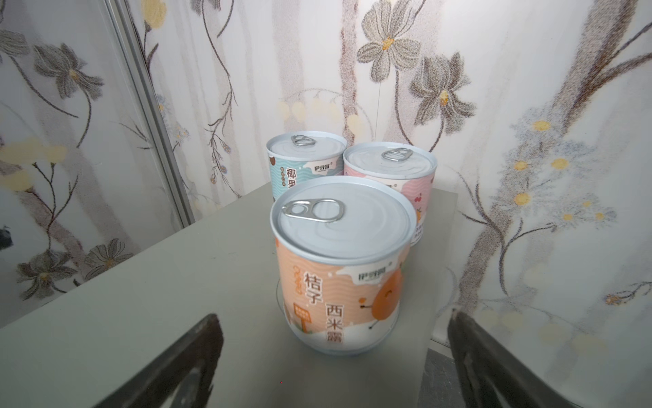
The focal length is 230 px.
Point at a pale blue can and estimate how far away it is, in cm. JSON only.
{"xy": [304, 155], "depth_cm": 19.2}
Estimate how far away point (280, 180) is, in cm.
19.8
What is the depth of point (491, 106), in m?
0.32
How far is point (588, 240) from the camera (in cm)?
32.4
